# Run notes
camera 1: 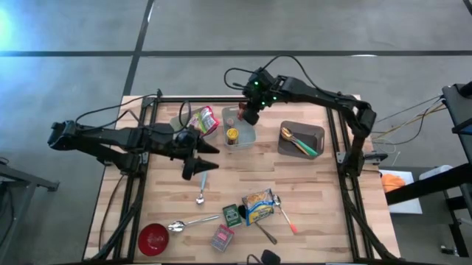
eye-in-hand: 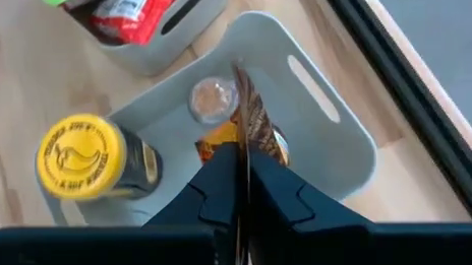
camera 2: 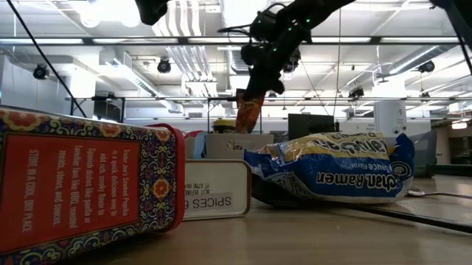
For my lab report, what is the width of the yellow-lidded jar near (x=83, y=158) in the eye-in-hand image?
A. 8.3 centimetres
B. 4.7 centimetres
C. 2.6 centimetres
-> B
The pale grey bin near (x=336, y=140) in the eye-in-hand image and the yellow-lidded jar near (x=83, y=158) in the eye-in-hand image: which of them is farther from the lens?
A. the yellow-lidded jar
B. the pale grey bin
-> B
